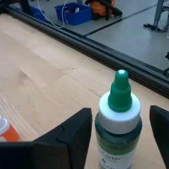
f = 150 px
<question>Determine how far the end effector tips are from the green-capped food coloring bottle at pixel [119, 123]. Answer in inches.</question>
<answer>0.7 inches</answer>
